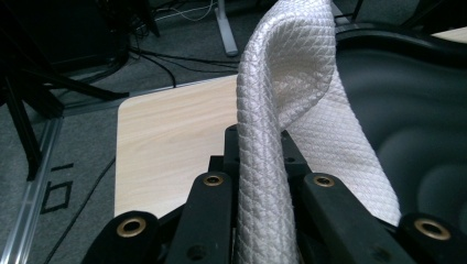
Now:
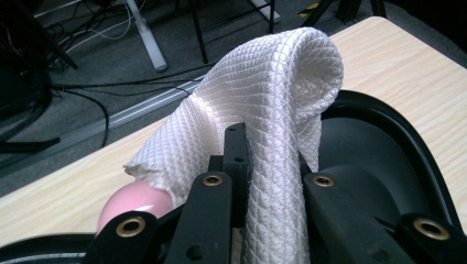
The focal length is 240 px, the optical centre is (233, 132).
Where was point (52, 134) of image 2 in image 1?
[123, 89]
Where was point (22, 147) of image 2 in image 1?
[98, 93]
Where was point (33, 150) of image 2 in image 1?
[105, 97]
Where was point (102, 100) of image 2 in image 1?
[172, 70]
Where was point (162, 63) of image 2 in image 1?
[234, 49]
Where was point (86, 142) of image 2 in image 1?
hidden
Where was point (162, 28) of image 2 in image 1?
[238, 19]
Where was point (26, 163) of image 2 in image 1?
[97, 108]
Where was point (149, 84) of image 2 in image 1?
[217, 65]
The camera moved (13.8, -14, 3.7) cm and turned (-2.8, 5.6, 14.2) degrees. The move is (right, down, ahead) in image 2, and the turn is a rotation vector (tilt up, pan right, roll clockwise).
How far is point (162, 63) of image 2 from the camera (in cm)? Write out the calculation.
Match in image 1: (234, 49)
Lens distortion: small
Without the rotation = (234, 49) rotated by (2.8, -5.6, -14.2) degrees = (188, 40)
Disparity in x = 188 - 162 = 26 px
Pixels from centre = 188 - 233 = -45 px
Depth = (focal length * move right - pixels from centre * move ahead) / disparity = (240 * 13.8 - (-45) * 3.7) / 26 = (3312 - (-166.5)) / 26 = 3478.5 / 26 = 133.8 cm
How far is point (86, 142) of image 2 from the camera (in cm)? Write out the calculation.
Match in image 1: hidden, so can't triangulate
Depth: about 116.0 cm
